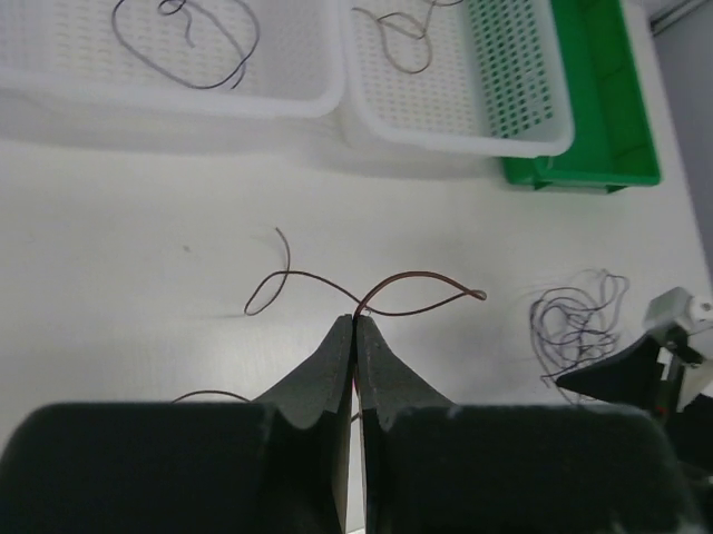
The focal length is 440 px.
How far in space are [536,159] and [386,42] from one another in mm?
223

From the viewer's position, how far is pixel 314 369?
0.094 m

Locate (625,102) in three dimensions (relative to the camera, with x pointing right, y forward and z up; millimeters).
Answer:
(421, 624, 262)

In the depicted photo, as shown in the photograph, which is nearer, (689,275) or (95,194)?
(95,194)

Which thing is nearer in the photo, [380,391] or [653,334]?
[380,391]

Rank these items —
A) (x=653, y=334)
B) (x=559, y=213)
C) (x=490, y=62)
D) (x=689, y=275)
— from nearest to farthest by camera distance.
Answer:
(x=653, y=334)
(x=490, y=62)
(x=559, y=213)
(x=689, y=275)

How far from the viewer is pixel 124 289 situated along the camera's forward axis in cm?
36.5

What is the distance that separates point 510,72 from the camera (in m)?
0.512

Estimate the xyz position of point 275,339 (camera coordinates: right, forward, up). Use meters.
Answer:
(-0.063, 0.406, -0.057)

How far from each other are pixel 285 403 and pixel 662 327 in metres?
0.325

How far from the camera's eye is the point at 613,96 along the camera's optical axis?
2.092 ft

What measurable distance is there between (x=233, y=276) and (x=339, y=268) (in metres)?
0.105

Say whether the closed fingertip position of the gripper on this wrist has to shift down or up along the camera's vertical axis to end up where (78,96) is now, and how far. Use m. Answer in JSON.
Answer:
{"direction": "up", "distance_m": 0.135}

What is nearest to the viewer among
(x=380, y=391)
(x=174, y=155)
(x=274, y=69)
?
(x=380, y=391)

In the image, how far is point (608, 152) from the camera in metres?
0.644

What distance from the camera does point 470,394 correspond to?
476mm

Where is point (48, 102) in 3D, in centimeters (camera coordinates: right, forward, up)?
(-24.2, 36.0, 14.6)

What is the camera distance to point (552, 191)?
1.911 ft

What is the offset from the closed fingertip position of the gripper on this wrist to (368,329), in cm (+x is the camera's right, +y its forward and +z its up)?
(0.9, -2.5, 0.3)

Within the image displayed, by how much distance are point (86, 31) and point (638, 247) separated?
2.419 ft

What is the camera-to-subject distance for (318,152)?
455mm

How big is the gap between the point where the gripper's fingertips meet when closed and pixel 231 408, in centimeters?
11.7

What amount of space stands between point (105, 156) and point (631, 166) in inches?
26.71

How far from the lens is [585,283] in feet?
1.879

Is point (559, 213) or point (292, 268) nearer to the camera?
point (292, 268)

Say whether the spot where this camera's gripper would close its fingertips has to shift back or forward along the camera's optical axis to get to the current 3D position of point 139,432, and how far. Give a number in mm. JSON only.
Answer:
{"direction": "back", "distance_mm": 118}

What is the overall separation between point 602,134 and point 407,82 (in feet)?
1.144
